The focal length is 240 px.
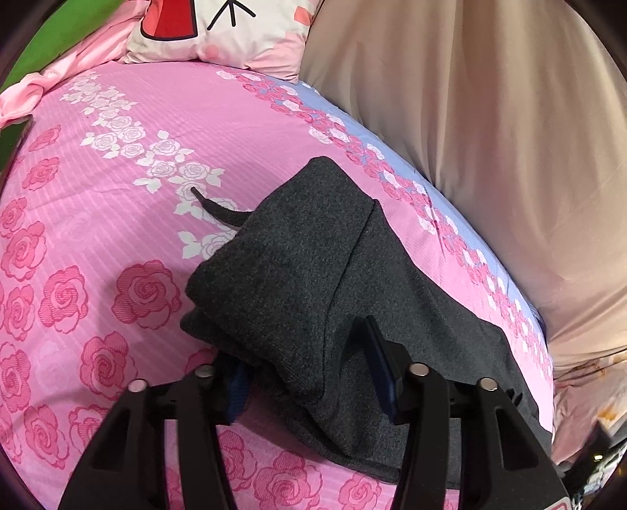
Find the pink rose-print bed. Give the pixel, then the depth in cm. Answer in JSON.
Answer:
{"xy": [117, 219], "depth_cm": 10.8}

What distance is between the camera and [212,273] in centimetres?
8.2

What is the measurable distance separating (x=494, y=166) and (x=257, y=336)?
0.484 meters

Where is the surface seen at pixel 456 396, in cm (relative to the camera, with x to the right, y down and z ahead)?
(5.0, 4.8, 6.6)

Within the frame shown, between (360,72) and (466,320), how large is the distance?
0.481 m

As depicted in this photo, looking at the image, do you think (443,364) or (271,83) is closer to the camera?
(443,364)

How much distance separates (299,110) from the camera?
1.086ft

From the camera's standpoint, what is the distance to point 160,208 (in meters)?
0.129

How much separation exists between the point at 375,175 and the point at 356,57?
0.287 m

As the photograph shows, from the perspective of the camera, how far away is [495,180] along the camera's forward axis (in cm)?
35.4

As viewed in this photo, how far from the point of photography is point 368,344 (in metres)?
0.105

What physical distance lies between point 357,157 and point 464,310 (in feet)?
0.836

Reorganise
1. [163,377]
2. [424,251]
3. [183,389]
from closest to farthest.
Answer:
1. [183,389]
2. [163,377]
3. [424,251]

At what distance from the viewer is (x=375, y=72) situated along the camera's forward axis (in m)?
0.359

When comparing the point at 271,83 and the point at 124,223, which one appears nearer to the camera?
the point at 124,223

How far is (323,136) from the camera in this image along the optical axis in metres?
0.313

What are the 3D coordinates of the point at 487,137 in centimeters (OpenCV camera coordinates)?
(30.9, -22.4, 31.1)

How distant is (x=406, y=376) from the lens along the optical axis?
0.076 m
